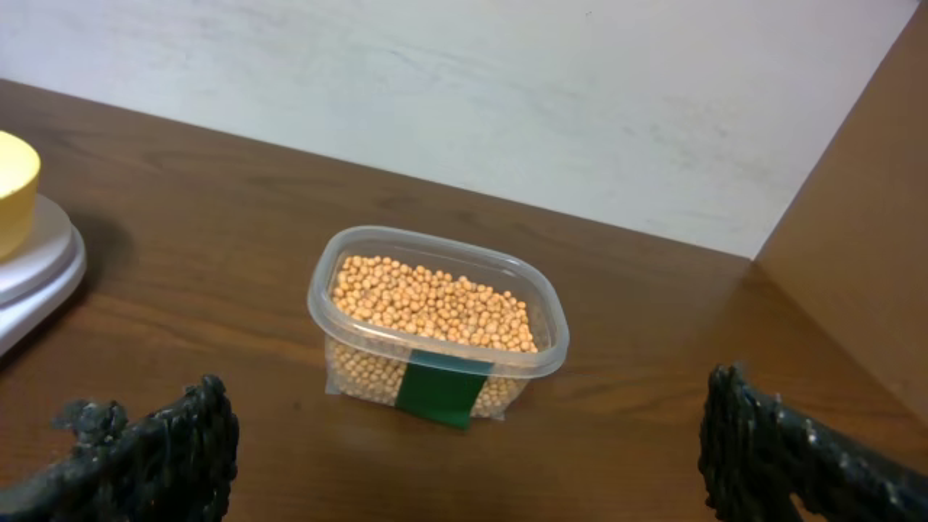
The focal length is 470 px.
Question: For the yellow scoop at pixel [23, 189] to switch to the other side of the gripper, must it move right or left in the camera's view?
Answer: right

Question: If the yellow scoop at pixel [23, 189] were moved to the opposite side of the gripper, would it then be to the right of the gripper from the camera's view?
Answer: yes

